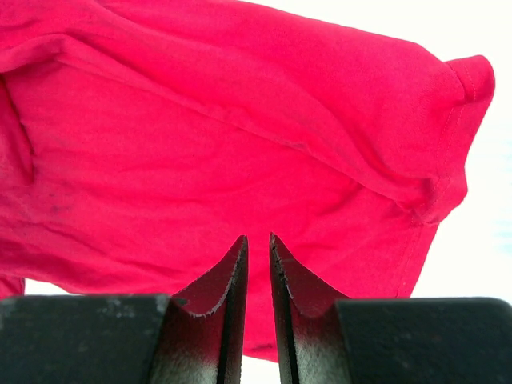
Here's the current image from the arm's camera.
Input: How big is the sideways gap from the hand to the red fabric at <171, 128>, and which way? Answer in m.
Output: 0.079 m to the left
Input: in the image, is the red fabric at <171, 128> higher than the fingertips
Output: yes
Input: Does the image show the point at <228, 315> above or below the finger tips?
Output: below
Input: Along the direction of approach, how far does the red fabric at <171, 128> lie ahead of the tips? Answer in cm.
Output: 14.2 cm
